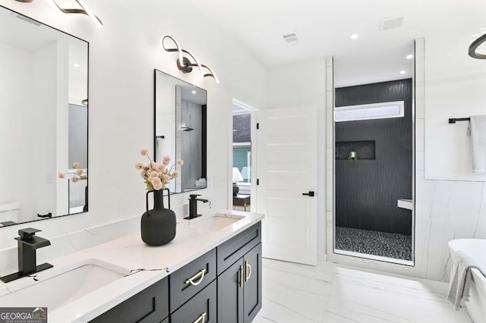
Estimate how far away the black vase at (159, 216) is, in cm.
133.1
